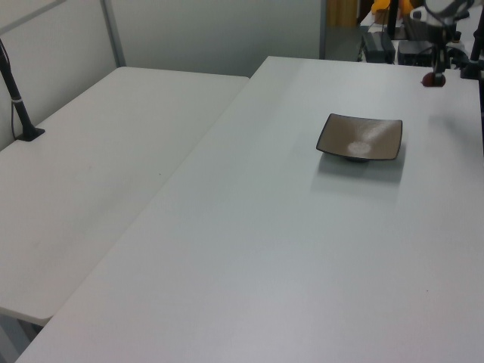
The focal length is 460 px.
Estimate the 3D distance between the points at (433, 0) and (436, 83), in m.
0.312
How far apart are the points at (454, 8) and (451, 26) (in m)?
0.180
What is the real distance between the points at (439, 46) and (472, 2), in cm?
17.6
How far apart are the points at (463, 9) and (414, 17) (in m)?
0.195
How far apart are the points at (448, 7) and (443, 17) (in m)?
0.032
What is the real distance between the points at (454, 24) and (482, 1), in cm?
13.0
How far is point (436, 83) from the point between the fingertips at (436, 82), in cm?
1.9
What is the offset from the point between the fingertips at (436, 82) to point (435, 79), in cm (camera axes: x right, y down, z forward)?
-1.3, -0.4, -2.4
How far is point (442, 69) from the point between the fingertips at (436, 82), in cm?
7.8
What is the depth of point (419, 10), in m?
1.278
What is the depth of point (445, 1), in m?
1.085
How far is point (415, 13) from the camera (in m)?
1.292
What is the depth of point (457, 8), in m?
1.094
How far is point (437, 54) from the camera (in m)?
1.289
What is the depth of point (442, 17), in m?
1.125
